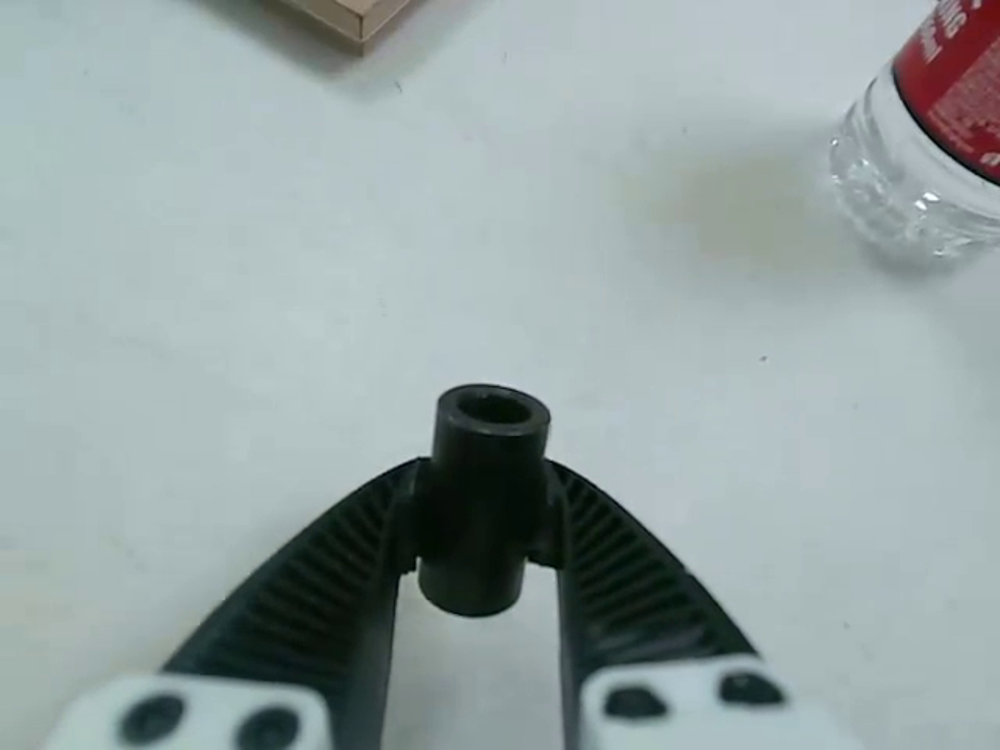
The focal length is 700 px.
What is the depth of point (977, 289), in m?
0.244
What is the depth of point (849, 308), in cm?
22.6
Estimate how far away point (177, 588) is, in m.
0.148
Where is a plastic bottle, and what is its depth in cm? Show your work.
Position in the image: (914, 152)
Edge pixels: (914, 33), (914, 264)
Size in pixels = 264 − 33 = 231 px
Actual size ≈ 7.3 cm
Distance from the camera = focal length × actual size / size in pixels = 700 × 7.3 / 231 = 22.1 cm
